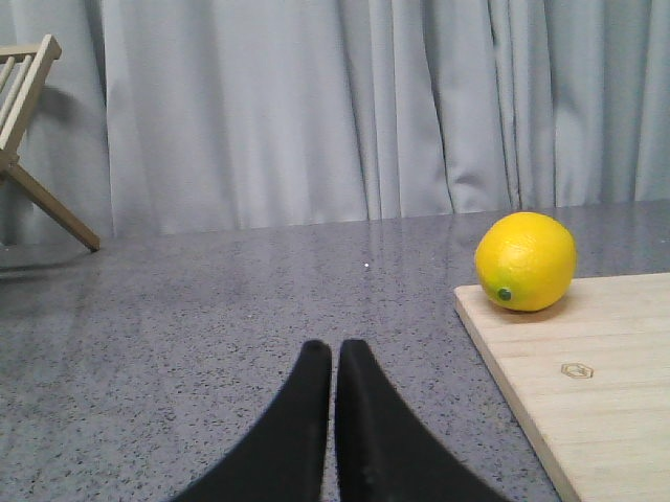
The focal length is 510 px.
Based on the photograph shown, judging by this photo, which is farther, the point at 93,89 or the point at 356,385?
the point at 93,89

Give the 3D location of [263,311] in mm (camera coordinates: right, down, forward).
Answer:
(-64, 72, 455)

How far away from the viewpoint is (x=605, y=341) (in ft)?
1.065

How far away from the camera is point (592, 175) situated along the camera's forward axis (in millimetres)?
726

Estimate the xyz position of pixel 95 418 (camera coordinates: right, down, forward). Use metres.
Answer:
(-0.145, 0.115, 0.316)

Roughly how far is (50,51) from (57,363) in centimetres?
42.1

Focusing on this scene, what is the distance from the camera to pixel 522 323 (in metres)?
0.355

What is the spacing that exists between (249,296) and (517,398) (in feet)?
0.917

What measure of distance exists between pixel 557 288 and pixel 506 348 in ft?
0.199

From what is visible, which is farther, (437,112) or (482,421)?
(437,112)

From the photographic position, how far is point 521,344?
327 millimetres

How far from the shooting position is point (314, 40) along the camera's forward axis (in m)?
0.689

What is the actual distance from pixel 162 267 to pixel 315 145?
0.874 feet

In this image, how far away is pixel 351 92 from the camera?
71.5 centimetres

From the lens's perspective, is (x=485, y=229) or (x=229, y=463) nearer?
(x=229, y=463)

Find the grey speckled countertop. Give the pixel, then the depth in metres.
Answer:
(210, 315), 0.457 metres

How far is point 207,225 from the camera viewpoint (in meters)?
0.750

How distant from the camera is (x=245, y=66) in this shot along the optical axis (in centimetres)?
70.3
